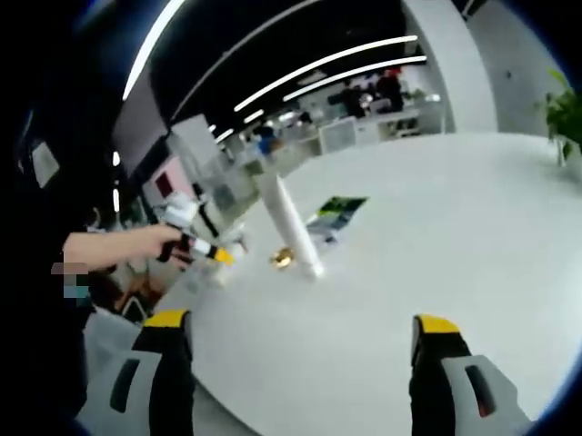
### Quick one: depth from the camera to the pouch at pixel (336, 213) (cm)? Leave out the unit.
47

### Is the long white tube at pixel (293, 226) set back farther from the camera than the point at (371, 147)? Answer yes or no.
No.

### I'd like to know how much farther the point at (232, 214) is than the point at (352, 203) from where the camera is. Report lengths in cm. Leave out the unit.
297

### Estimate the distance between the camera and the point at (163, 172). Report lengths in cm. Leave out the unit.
69

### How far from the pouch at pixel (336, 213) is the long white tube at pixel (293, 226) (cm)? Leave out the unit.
22

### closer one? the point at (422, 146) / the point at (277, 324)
point at (277, 324)

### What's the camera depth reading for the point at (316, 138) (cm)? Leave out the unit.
250

